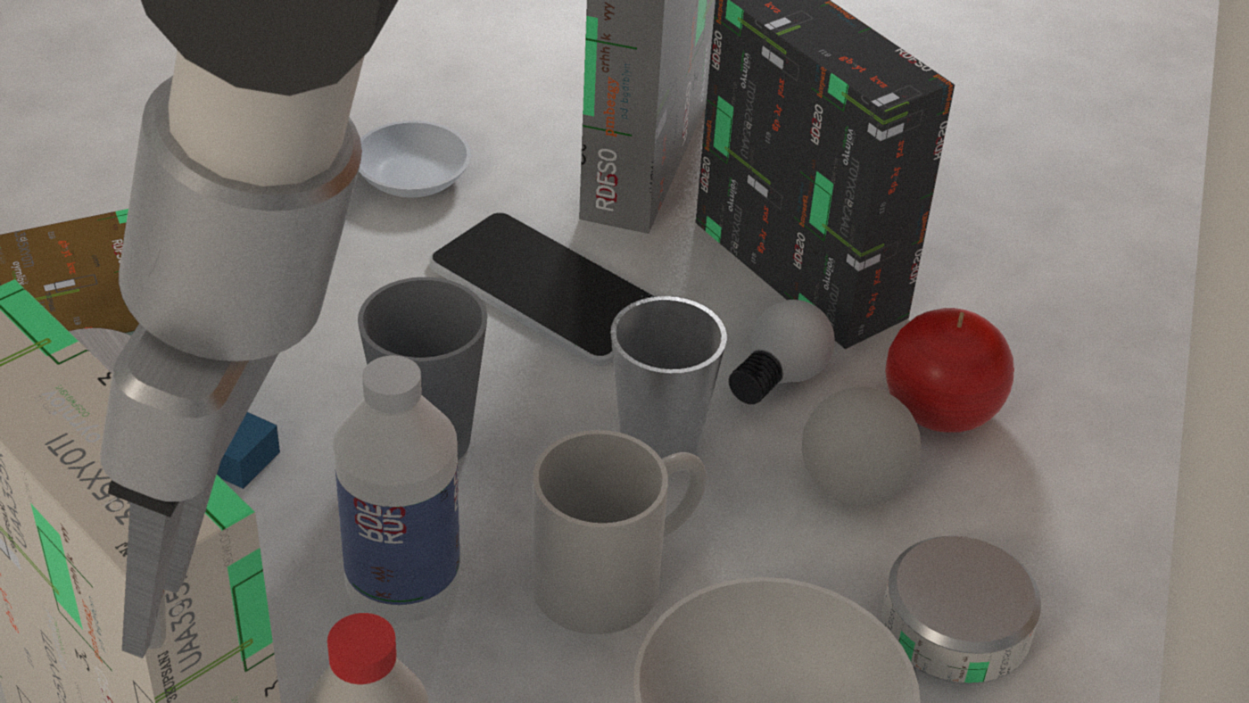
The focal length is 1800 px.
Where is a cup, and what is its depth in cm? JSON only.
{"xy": [660, 393], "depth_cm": 105.0}
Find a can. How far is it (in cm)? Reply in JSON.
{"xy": [962, 608], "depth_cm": 98.9}
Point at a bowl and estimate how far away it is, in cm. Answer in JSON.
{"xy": [413, 158], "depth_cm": 133.1}
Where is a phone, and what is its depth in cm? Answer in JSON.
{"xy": [539, 284], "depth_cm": 122.3}
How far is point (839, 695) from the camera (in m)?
0.973
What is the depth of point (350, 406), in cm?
113.7
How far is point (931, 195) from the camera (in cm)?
115.5
